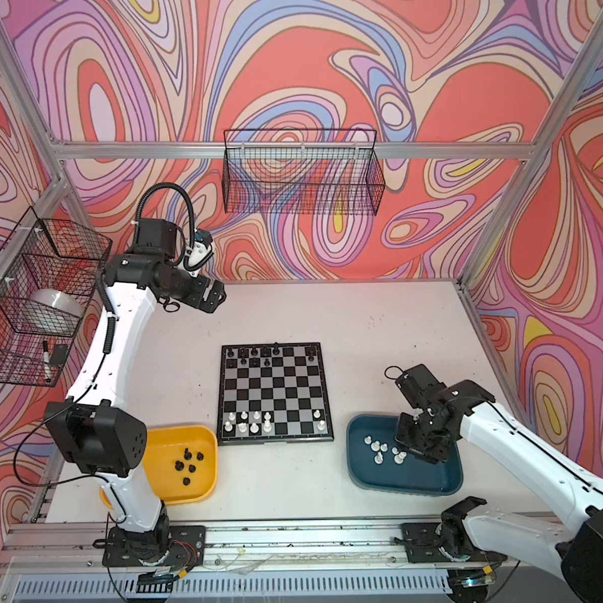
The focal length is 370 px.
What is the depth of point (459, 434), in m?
0.577
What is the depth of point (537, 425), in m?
0.952
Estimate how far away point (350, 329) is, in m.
1.121
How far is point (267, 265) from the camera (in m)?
1.230
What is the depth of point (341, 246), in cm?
118.4
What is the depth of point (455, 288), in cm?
125.0
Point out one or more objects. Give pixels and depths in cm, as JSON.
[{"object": "black white chess board", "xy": [269, 393], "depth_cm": 95.6}, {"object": "yellow plastic tray", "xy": [182, 462], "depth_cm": 85.0}, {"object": "teal plastic tray", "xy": [375, 465], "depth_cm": 85.7}]
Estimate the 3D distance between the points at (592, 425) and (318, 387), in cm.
58.9
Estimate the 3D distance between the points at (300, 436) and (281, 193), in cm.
65.9
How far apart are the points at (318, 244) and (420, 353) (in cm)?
45.4
